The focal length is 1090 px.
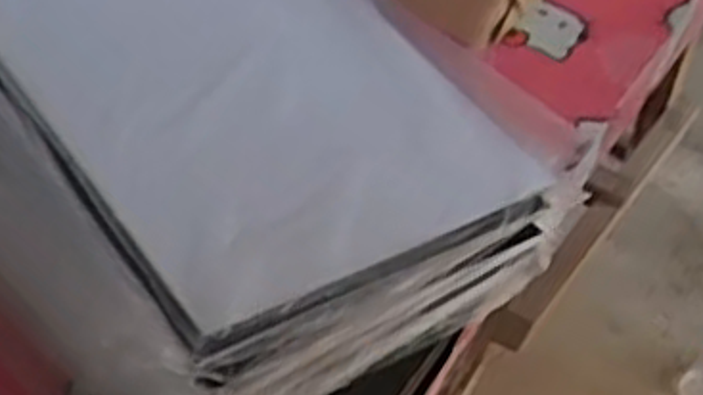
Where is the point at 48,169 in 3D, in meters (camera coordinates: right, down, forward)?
(-0.184, -0.018, 0.652)

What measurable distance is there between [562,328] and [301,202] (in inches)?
49.70

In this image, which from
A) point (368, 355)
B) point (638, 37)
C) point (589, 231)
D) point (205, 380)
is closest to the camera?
point (205, 380)

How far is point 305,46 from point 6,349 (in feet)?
0.96

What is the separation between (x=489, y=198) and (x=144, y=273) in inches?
8.94

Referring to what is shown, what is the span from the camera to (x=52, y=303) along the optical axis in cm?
62.7

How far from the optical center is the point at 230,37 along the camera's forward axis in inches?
30.63

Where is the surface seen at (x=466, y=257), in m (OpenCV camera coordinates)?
(0.069, 0.038, 0.689)

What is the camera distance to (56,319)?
0.62 m

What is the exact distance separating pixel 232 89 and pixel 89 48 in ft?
0.34

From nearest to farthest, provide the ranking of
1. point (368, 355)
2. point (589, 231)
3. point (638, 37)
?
point (368, 355) → point (638, 37) → point (589, 231)

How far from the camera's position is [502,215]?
2.273ft

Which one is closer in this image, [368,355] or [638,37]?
[368,355]

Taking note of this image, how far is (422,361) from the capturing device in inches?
27.77

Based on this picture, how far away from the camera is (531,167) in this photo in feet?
2.40

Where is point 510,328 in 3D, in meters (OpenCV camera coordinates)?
(0.216, 0.183, 1.563)

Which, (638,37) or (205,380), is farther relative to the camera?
(638,37)

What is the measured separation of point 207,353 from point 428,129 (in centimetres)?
24.0

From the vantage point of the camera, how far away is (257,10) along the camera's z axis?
792 millimetres

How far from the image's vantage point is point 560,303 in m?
1.90

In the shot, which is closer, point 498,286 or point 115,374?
point 115,374

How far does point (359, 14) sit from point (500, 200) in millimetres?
176

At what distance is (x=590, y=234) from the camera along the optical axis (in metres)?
1.81
